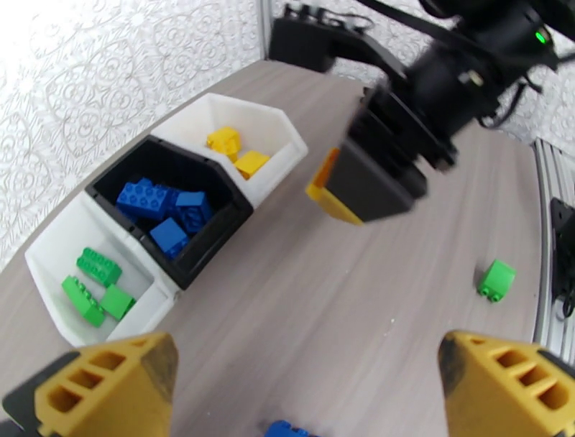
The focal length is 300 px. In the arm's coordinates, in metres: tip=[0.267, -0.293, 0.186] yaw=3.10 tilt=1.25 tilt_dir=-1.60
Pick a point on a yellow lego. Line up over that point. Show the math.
Yellow lego: at (224, 141)
Spot straight below the gripper: (307, 406)
Error right in the image ~ -0.112 m
Error up in the image ~ 0.322 m
Image right, in the arm's axes = (cos(yaw), sin(yaw)) = (cos(3.10), sin(3.10)) = (-0.999, 0.042)
Image up, in the arm's axes = (-sin(yaw), cos(yaw)) = (-0.042, -0.999)
Move = error right * image right + error up * image up = -0.112 * (-0.999, 0.042) + 0.322 * (-0.042, -0.999) = (0.098, -0.326) m
Target = tip + move = (0.267, -0.293) + (0.098, -0.326) = (0.365, -0.619) m
Distance to move = sqrt(0.098**2 + (-0.326)**2) = 0.340 m
Lined up before the move (within 0.02 m)? 0.340 >= 0.02, so no
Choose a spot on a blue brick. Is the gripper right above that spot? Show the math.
Blue brick: at (140, 200)
Spot straight below the gripper: (307, 406)
Error right in the image ~ -0.192 m
Error up in the image ~ 0.196 m
Image right, in the arm's axes = (cos(yaw), sin(yaw)) = (cos(3.10), sin(3.10)) = (-0.999, 0.042)
Image up, in the arm's axes = (-sin(yaw), cos(yaw)) = (-0.042, -0.999)
Move = error right * image right + error up * image up = -0.192 * (-0.999, 0.042) + 0.196 * (-0.042, -0.999) = (0.184, -0.204) m
Target = tip + move = (0.267, -0.293) + (0.184, -0.204) = (0.451, -0.497) m
Distance to move = sqrt(0.184**2 + (-0.204)**2) = 0.275 m
Lined up (within 0.02 m)? 0.275 >= 0.02, so no
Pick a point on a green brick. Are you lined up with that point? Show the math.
Green brick: at (93, 263)
Spot straight below the gripper: (307, 406)
Error right in the image ~ -0.256 m
Error up in the image ~ 0.125 m
Image right, in the arm's axes = (cos(yaw), sin(yaw)) = (cos(3.10), sin(3.10)) = (-0.999, 0.042)
Image up, in the arm's axes = (-sin(yaw), cos(yaw)) = (-0.042, -0.999)
Move = error right * image right + error up * image up = -0.256 * (-0.999, 0.042) + 0.125 * (-0.042, -0.999) = (0.250, -0.136) m
Target = tip + move = (0.267, -0.293) + (0.250, -0.136) = (0.517, -0.429) m
Distance to move = sqrt(0.250**2 + (-0.136)**2) = 0.285 m
Lined up (within 0.02 m)? 0.285 >= 0.02, so no
